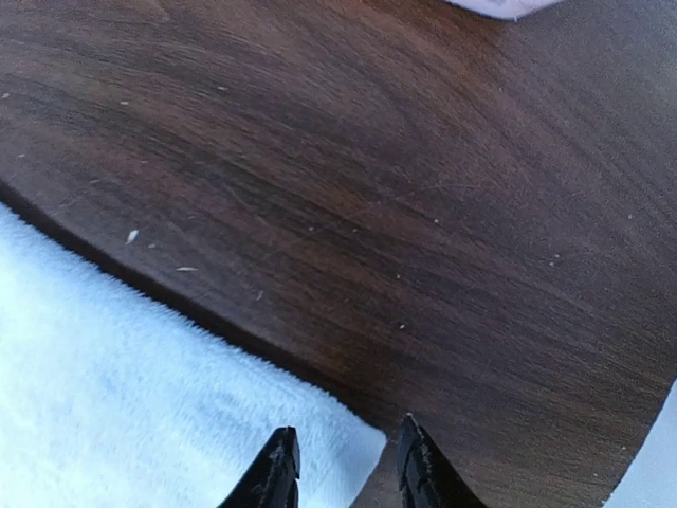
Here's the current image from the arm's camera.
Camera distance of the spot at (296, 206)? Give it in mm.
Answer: 110 millimetres
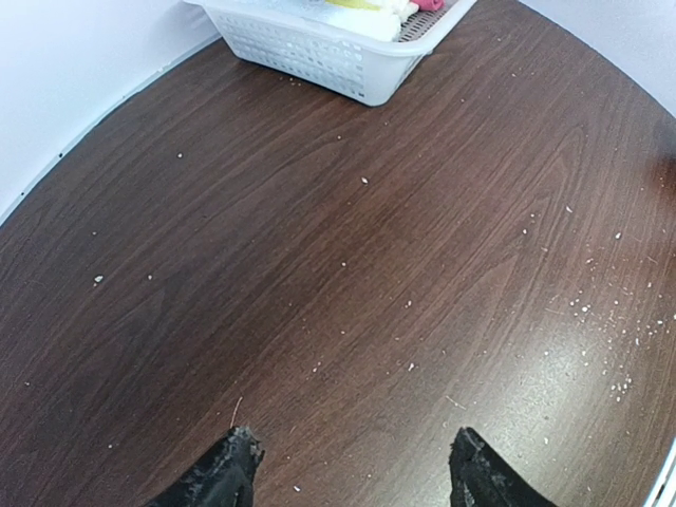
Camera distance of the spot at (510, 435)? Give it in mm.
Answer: 232 millimetres
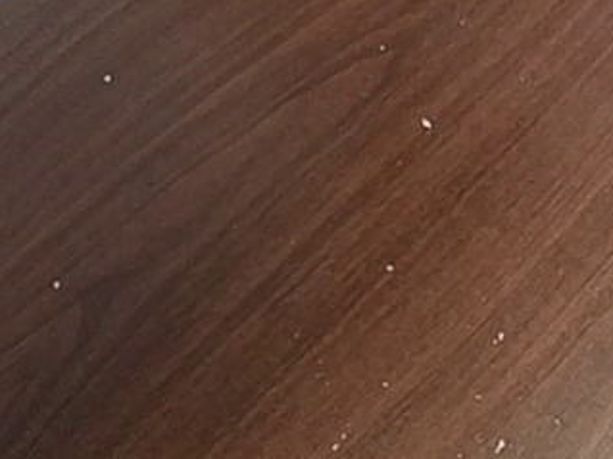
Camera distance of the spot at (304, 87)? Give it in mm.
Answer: 334 millimetres
